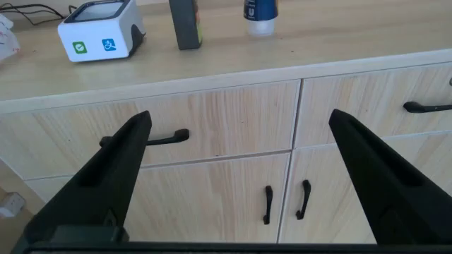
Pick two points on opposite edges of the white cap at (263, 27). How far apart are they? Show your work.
True span ≈ 4.3 cm
Edge pixels: (248, 28), (274, 27)
Span in pixels = √((274 − 248)² + (28 − 27)²) = 26 px
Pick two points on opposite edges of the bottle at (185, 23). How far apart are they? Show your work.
True span ≈ 3.9 cm
Edge pixels: (174, 26), (199, 21)
Span in pixels = √((199 − 174)² + (26 − 21)²) = 25 px
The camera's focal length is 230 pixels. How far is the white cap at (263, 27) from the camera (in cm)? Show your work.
Distance from the camera = focal length × true span ÷ span in pixels = 230 × 4.3 ÷ 26 = 38.0 cm
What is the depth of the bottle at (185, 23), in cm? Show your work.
Distance from the camera = focal length × true span ÷ span in pixels = 230 × 3.9 ÷ 25 = 35.9 cm
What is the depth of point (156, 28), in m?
0.47
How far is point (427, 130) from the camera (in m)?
0.41
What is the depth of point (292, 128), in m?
0.38
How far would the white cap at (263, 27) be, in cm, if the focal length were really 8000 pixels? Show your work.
Distance from the camera = focal length × true span ÷ span in pixels = 8000 × 4.3 ÷ 26 = 1323.1 cm
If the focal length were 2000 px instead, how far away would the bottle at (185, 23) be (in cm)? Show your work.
Distance from the camera = focal length × true span ÷ span in pixels = 2000 × 3.9 ÷ 25 = 312.0 cm
